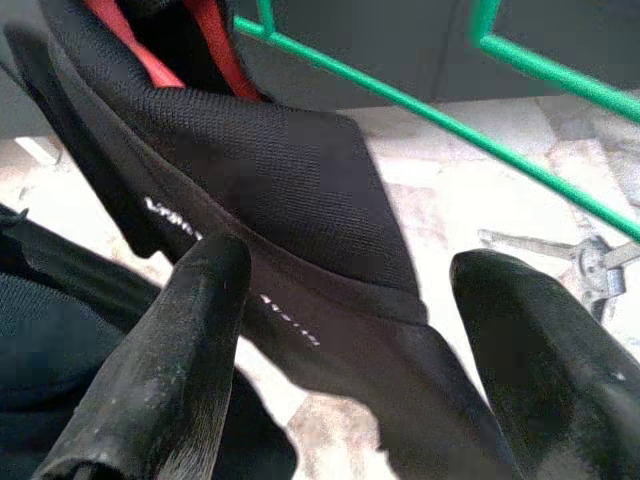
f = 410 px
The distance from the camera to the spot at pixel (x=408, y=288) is 0.110m.
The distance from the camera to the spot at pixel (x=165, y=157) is 0.107m.
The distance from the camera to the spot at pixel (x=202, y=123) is 0.088m.
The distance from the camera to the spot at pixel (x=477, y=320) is 0.091m.
